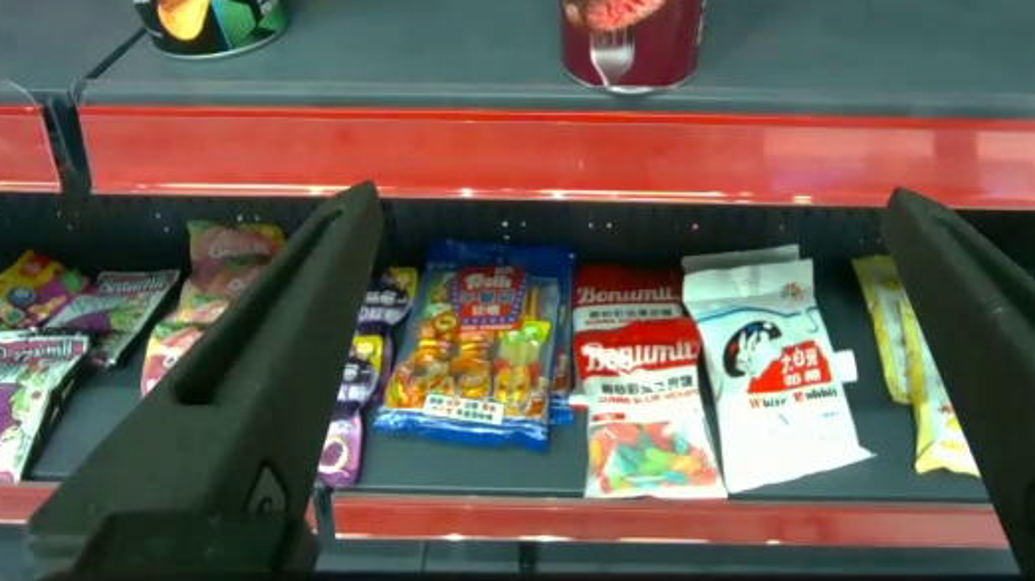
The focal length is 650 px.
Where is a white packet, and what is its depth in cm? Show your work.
Location: (790, 433)
Edge pixels: (750, 265), (800, 476)
Span in pixels = √((800 - 750)² + (476 - 265)²) = 217 px
Real span ≈ 21.0 cm
Depth = focal length · real span / span in pixels = 650 · 21.0 / 217 = 62.9 cm
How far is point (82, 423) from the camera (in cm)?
63.7
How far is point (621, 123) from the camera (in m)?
0.277
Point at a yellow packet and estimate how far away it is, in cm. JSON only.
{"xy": [877, 272], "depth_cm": 74.2}
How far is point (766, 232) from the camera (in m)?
0.746
